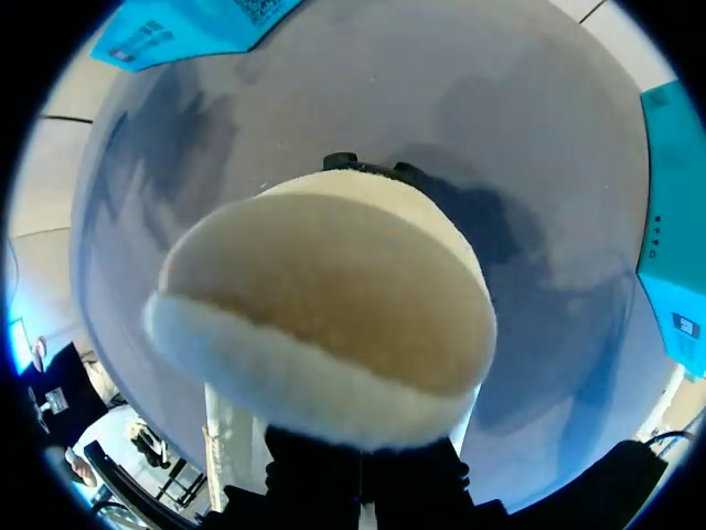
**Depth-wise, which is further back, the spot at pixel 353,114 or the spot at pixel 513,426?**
The spot at pixel 513,426.

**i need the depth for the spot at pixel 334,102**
12 centimeters.

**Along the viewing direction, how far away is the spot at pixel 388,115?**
11 centimeters.

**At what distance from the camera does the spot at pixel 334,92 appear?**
11 centimeters.

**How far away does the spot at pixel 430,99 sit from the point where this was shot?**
11 centimeters.

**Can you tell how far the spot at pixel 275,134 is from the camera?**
12 centimeters.

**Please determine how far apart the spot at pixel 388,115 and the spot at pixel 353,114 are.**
2 centimeters.

